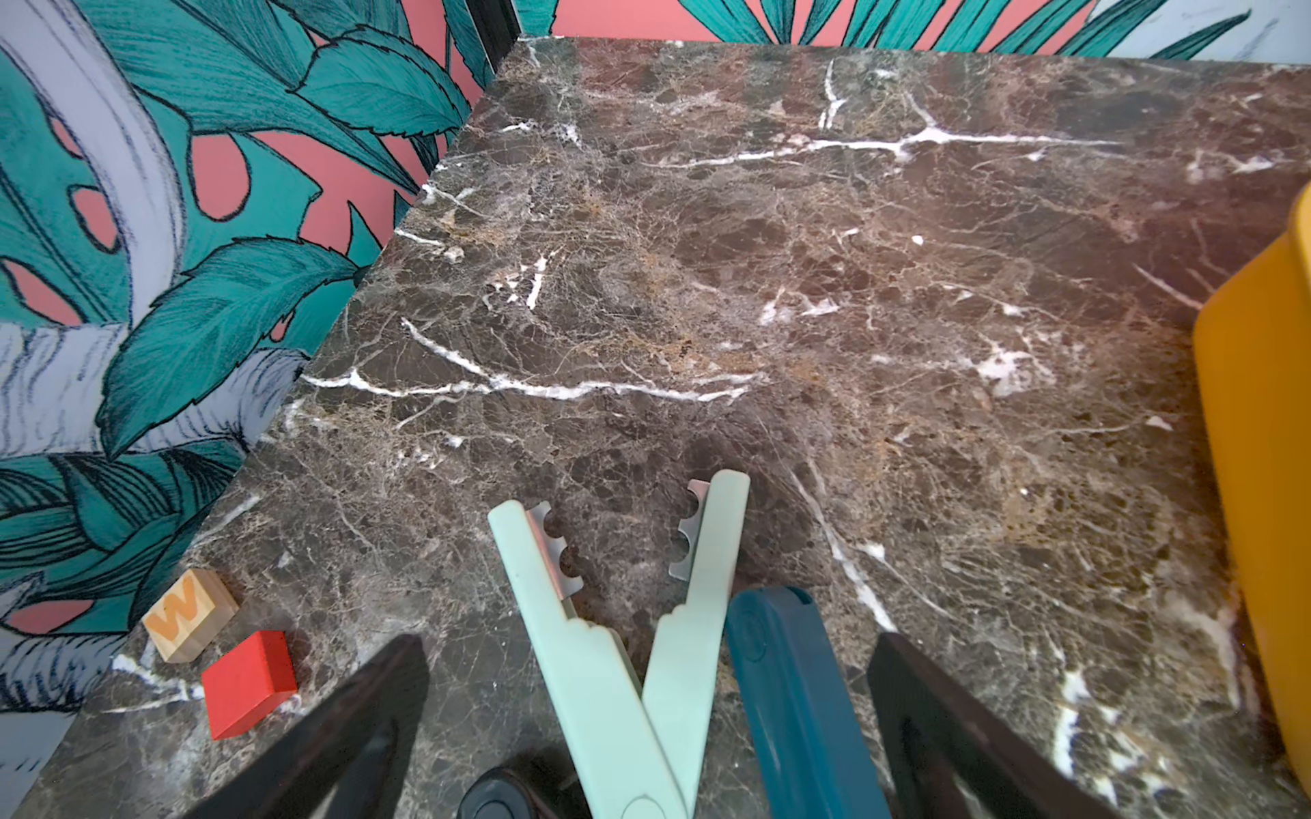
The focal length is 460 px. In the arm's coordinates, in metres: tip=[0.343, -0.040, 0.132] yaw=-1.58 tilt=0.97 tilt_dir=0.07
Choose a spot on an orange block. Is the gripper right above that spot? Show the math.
Orange block: at (189, 615)
Where the gripper would land: (674, 658)
Error right in the picture ~ -0.239 m
Error up in the picture ~ 0.018 m
Picture right, in the arm's axes = (cos(yaw), sin(yaw)) = (cos(-1.58), sin(-1.58)) = (-0.009, -1.000)
Picture up, in the arm's axes = (-sin(yaw), cos(yaw)) = (1.000, -0.009)
Move = error right * picture right + error up * picture up = -0.239 * (-0.009, -1.000) + 0.018 * (1.000, -0.009) = (0.020, 0.239) m
Target = tip + move = (0.343, -0.040) + (0.020, 0.239) = (0.363, 0.199) m
Length of the move = sqrt(0.020**2 + 0.239**2) = 0.240 m
Lined up (within 0.02 m)? 0.240 >= 0.02, so no
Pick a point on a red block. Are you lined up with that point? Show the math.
Red block: at (247, 680)
Where the gripper would land: (674, 658)
Error right in the picture ~ -0.195 m
Error up in the picture ~ -0.008 m
Picture right, in the arm's axes = (cos(yaw), sin(yaw)) = (cos(-1.58), sin(-1.58)) = (-0.009, -1.000)
Picture up, in the arm's axes = (-sin(yaw), cos(yaw)) = (1.000, -0.009)
Move = error right * picture right + error up * picture up = -0.195 * (-0.009, -1.000) + (-0.008) * (1.000, -0.009) = (-0.006, 0.195) m
Target = tip + move = (0.343, -0.040) + (-0.006, 0.195) = (0.337, 0.155) m
Length of the move = sqrt((-0.006)**2 + 0.195**2) = 0.195 m
Lined up (within 0.02 m)? 0.195 >= 0.02, so no
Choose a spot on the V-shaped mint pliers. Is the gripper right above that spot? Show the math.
V-shaped mint pliers: at (615, 658)
Where the gripper would land: (674, 658)
Error right in the picture ~ -0.023 m
Error up in the picture ~ 0.000 m
Picture right, in the arm's axes = (cos(yaw), sin(yaw)) = (cos(-1.58), sin(-1.58)) = (-0.009, -1.000)
Picture up, in the arm's axes = (-sin(yaw), cos(yaw)) = (1.000, -0.009)
Move = error right * picture right + error up * picture up = -0.023 * (-0.009, -1.000) + 0.000 * (1.000, -0.009) = (0.000, 0.023) m
Target = tip + move = (0.343, -0.040) + (0.000, 0.023) = (0.343, -0.017) m
Length of the move = sqrt(0.000**2 + 0.023**2) = 0.023 m
Lined up (within 0.02 m)? 0.023 >= 0.02, so no
